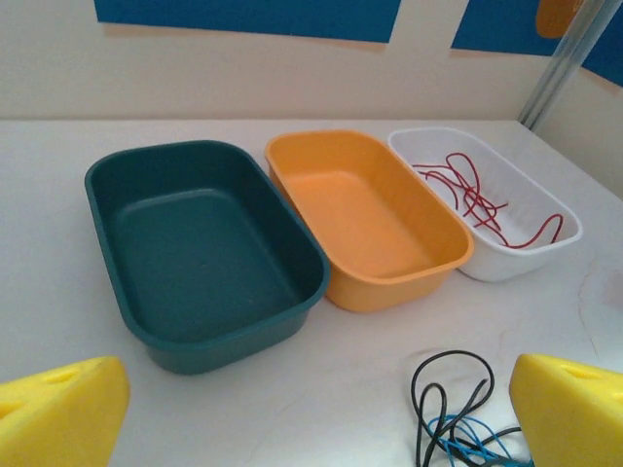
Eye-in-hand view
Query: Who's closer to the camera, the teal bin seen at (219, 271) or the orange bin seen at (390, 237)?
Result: the teal bin
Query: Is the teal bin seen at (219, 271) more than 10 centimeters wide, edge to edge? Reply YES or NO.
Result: YES
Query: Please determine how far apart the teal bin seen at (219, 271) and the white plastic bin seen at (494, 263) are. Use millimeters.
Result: 283 millimeters
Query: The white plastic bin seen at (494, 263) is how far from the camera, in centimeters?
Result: 40.0 centimeters
